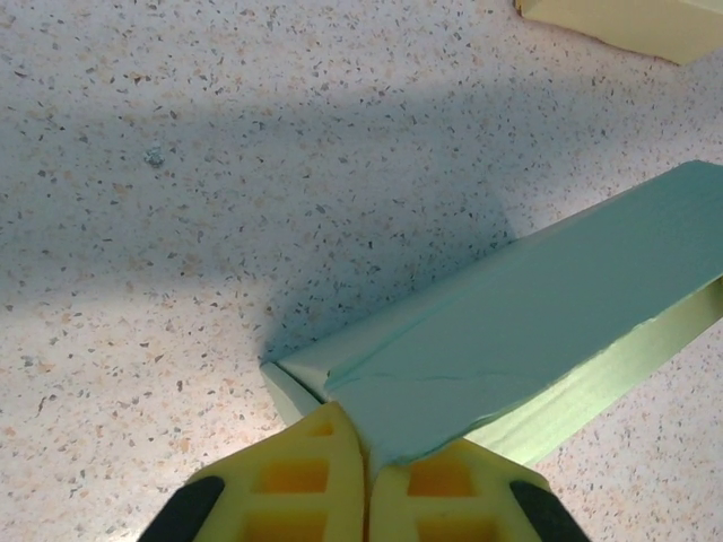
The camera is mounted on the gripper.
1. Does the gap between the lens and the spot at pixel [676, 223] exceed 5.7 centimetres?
Yes
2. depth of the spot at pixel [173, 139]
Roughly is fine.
From where the picture was taken, the spot at pixel [173, 139] is about 18 centimetres away.
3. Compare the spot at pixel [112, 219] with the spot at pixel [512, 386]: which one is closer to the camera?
For the spot at pixel [112, 219] versus the spot at pixel [512, 386], closer to the camera is the spot at pixel [512, 386].
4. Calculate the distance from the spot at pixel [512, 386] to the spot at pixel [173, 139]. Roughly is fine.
The direct distance between the spot at pixel [512, 386] and the spot at pixel [173, 139] works out to 17 centimetres.
